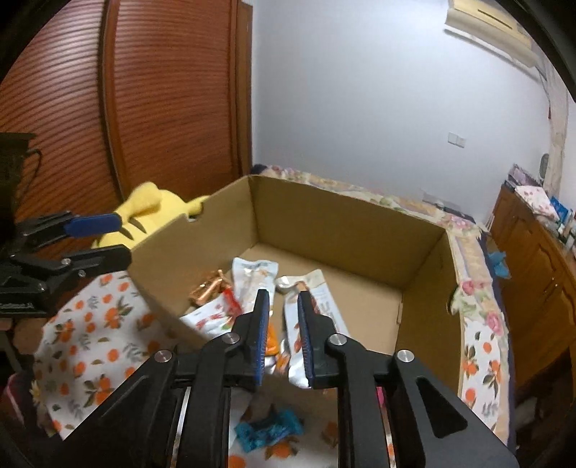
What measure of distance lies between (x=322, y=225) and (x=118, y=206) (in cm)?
79.5

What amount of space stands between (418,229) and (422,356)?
16.2 centimetres

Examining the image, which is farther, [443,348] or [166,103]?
[166,103]

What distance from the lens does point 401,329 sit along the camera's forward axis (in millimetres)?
243

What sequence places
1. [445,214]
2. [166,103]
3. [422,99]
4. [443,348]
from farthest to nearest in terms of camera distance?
1. [422,99]
2. [445,214]
3. [166,103]
4. [443,348]

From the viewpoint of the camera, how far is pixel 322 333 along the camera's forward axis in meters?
0.087

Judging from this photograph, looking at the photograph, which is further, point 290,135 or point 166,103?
point 290,135

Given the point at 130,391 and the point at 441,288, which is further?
the point at 441,288

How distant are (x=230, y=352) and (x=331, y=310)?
0.213 metres

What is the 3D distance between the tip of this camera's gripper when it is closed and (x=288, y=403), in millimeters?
132

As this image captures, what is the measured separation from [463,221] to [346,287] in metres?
1.215

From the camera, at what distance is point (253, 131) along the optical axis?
213.2cm

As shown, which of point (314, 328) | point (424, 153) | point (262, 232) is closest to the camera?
point (314, 328)

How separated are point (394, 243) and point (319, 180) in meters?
1.095

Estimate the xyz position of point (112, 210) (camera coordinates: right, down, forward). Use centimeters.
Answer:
(-65.5, -10.9, 66.7)

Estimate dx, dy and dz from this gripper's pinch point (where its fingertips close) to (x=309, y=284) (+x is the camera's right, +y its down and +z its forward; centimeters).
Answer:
(3.6, 2.6, 17.1)

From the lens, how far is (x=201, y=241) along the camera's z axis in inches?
10.94

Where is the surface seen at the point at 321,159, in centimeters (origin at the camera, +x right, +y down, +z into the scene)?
(36.8, -75.6, 199.4)

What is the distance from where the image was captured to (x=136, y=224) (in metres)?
0.552

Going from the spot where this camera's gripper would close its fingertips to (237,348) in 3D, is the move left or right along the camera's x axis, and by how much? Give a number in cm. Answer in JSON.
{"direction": "left", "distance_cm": 1.8}

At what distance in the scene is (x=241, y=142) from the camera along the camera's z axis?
3.966 feet

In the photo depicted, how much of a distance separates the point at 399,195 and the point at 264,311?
2.089 m

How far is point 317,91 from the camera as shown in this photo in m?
1.628

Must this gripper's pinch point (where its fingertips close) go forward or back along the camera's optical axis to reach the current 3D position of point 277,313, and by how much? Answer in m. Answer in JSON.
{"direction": "forward", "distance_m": 0.149}

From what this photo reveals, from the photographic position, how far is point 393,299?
294mm

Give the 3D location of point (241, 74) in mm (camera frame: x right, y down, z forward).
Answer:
(-233, -924, 981)

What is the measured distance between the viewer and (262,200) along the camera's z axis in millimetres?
351
